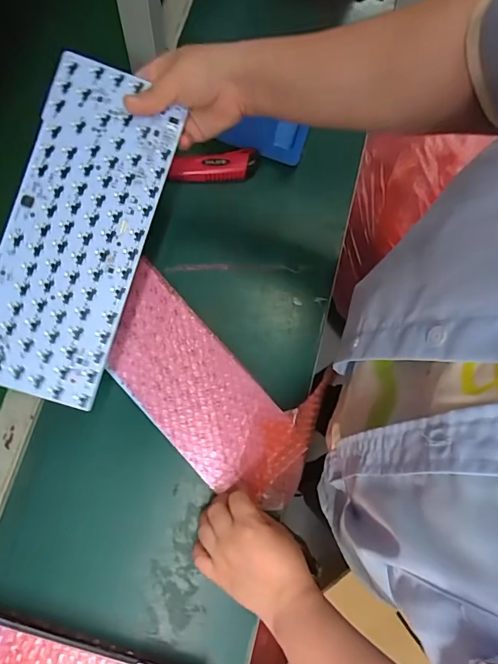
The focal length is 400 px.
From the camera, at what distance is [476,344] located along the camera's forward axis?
0.192 metres

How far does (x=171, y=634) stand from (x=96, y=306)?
0.352m

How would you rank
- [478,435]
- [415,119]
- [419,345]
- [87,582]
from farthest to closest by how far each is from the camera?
[87,582] > [415,119] > [419,345] > [478,435]

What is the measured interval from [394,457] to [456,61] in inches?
11.71

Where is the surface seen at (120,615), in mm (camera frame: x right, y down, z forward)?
(-136, 301, 402)

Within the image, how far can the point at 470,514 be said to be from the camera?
0.168 meters

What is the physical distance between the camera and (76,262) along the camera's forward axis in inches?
14.46

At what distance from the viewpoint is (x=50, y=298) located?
0.361 metres

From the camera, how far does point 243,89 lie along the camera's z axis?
382 millimetres

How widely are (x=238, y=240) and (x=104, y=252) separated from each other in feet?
0.722

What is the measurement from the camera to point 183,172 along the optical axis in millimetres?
549

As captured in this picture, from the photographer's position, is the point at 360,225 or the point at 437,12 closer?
the point at 437,12

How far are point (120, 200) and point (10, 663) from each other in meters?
0.449

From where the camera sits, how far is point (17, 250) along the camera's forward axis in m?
0.360

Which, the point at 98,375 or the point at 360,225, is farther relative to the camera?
the point at 360,225

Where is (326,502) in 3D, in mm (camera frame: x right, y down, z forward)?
(104, 232, 536)

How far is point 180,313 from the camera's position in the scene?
0.491 metres

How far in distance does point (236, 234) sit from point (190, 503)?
1.146 feet

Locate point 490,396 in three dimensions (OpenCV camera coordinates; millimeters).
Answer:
(103, 28, 176)

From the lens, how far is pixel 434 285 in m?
0.231

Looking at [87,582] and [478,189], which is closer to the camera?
[478,189]

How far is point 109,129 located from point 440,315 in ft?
1.109

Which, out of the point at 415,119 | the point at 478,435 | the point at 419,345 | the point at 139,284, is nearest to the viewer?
the point at 478,435
